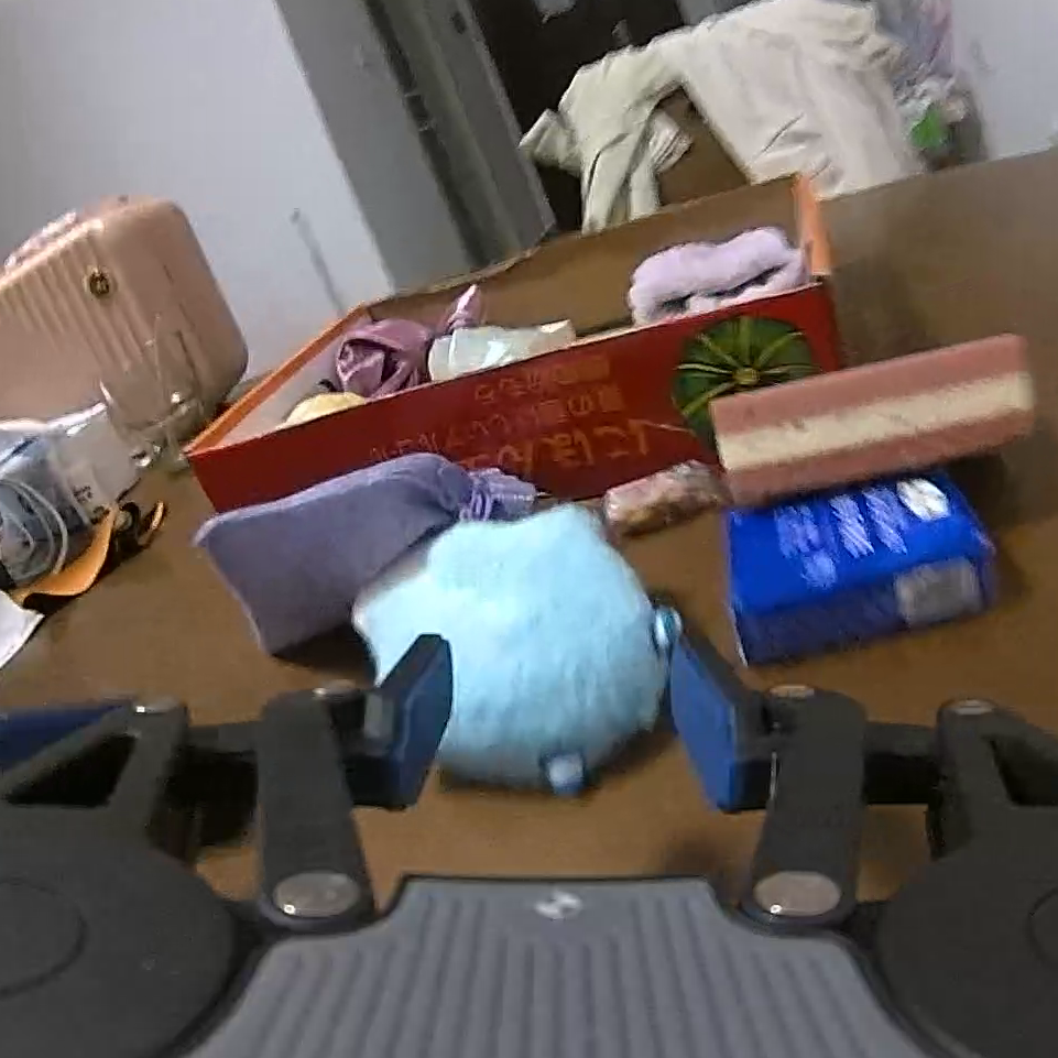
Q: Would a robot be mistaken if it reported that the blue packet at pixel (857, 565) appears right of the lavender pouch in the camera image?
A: no
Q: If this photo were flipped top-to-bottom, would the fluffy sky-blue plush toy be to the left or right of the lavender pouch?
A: right
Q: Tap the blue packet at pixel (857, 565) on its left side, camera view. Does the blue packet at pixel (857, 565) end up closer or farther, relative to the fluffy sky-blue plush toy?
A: farther
